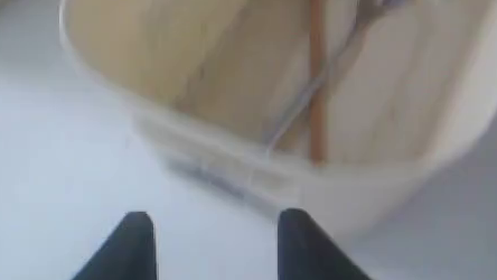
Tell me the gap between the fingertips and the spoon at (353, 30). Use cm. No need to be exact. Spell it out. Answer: thirty centimetres
